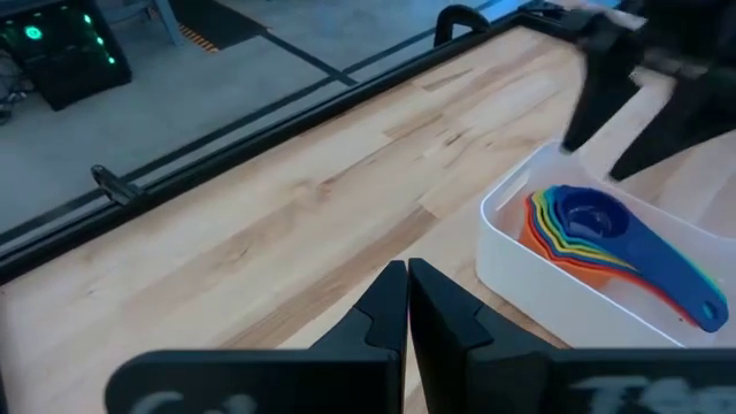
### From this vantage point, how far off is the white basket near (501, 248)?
Roughly 283 millimetres.

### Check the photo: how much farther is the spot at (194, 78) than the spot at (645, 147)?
That's about 2004 millimetres.

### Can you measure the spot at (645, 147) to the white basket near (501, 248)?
It's about 117 millimetres.

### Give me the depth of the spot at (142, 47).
Looks like 2589 millimetres.

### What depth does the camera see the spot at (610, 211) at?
It's about 297 millimetres away.

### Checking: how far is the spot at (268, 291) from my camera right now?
353 millimetres.

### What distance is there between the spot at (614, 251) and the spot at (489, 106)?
Estimated: 330 millimetres.

